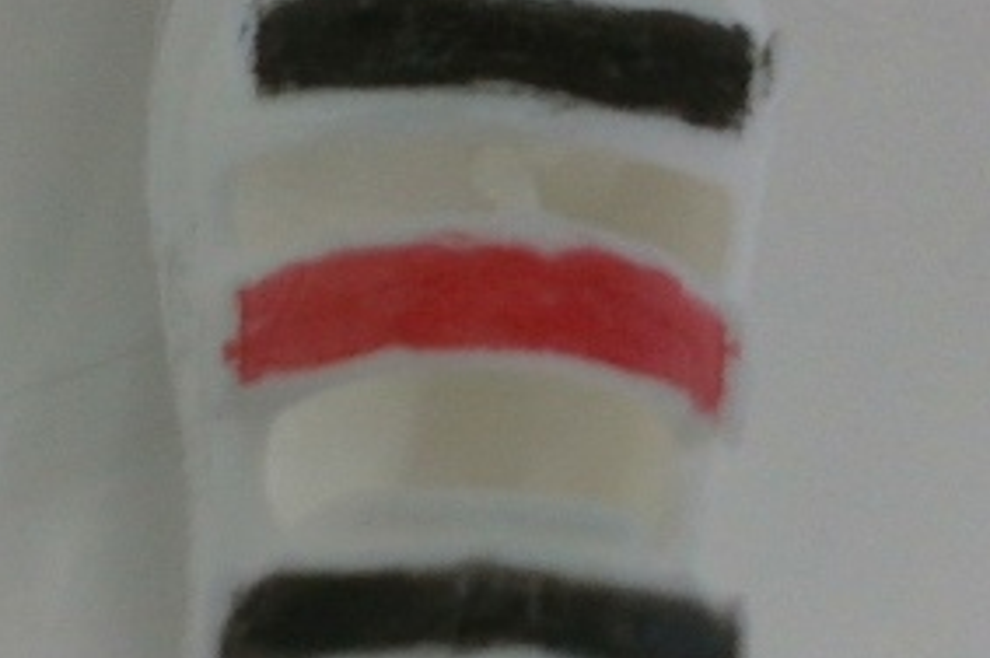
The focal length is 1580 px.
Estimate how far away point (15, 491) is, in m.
0.160
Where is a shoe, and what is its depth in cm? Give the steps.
Location: (470, 267)
Edge pixels: (173, 369), (732, 369)
Apparent size = 732 - 173 = 559 px
Actual size ≈ 4.7 cm
Depth = focal length × actual size / apparent size = 1580 × 4.7 / 559 = 13.3 cm
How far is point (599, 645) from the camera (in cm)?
11.6
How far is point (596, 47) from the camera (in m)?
0.128
